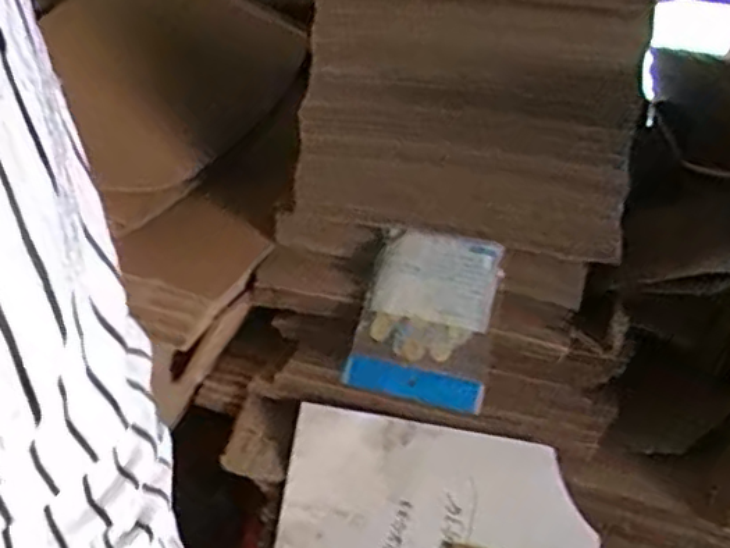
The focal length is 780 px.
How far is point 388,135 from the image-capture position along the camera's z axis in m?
0.784

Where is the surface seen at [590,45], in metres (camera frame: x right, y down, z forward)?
(0.195, -0.198, 0.675)

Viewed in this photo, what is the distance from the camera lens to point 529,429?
784 millimetres

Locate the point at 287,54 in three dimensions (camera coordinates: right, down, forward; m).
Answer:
(-0.106, -0.297, 1.057)

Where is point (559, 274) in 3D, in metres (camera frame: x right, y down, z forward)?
(0.189, 0.001, 0.757)

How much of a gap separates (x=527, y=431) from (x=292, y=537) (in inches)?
10.29

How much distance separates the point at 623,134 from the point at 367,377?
0.339 m

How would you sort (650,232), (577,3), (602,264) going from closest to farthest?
(577,3) < (602,264) < (650,232)

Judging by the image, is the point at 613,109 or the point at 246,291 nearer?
the point at 613,109

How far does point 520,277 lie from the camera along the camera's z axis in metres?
0.769

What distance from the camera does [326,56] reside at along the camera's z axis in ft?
2.538

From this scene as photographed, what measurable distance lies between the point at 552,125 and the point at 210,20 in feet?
1.916

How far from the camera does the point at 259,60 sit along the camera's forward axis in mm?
1059

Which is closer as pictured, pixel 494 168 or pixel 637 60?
pixel 637 60

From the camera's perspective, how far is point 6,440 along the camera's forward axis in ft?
0.739

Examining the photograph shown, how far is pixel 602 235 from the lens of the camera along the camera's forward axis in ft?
2.424

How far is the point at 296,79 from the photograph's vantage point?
1.064m

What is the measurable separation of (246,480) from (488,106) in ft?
1.511

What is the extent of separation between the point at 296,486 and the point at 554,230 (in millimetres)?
368

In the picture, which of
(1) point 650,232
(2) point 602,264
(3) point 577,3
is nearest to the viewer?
(3) point 577,3

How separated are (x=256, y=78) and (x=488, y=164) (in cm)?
46.0

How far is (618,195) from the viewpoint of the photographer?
0.727 m

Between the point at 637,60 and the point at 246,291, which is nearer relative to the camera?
the point at 637,60
